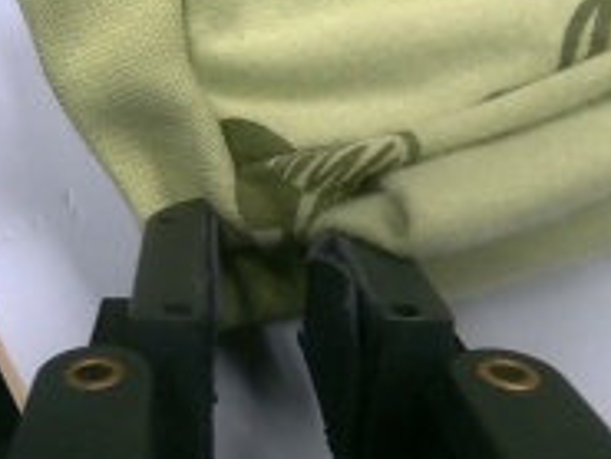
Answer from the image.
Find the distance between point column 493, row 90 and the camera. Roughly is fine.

approx. 11 cm

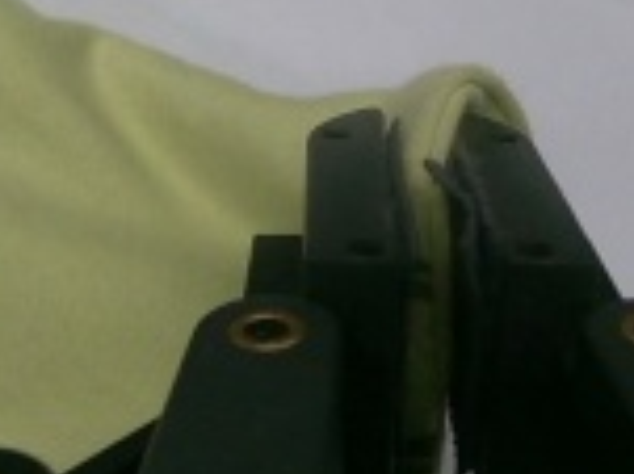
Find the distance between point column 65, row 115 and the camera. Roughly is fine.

approx. 12 cm

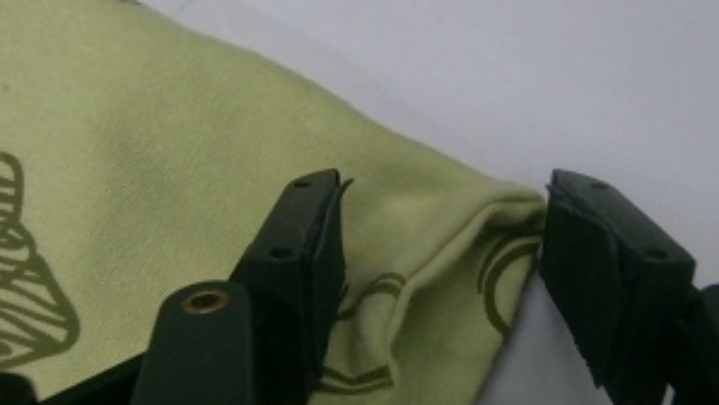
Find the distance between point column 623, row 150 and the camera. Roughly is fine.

approx. 12 cm

